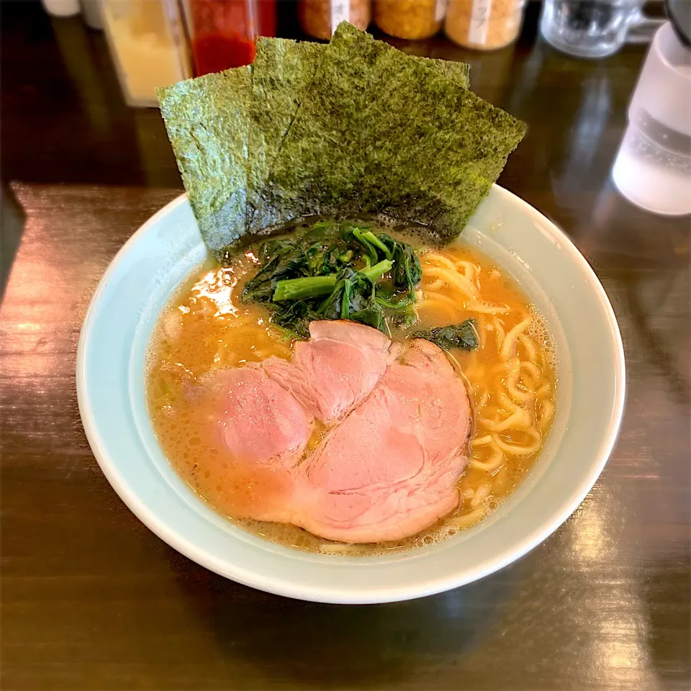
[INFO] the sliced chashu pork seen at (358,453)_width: 4.1 inches
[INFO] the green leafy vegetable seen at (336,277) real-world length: 3.1 inches
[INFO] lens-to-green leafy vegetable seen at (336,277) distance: 16.2 inches
